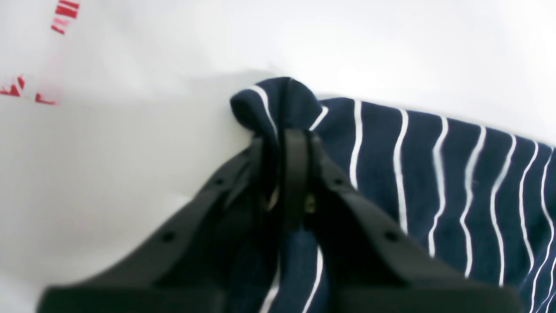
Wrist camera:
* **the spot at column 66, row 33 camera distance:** 98 millimeters
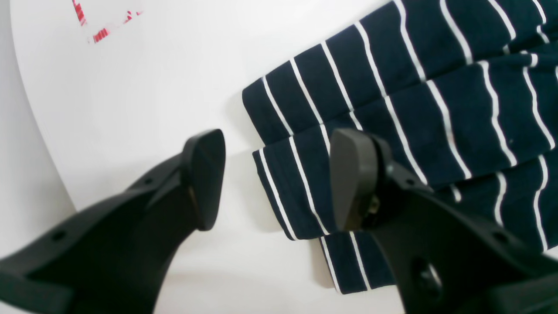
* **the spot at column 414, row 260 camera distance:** 72 millimeters
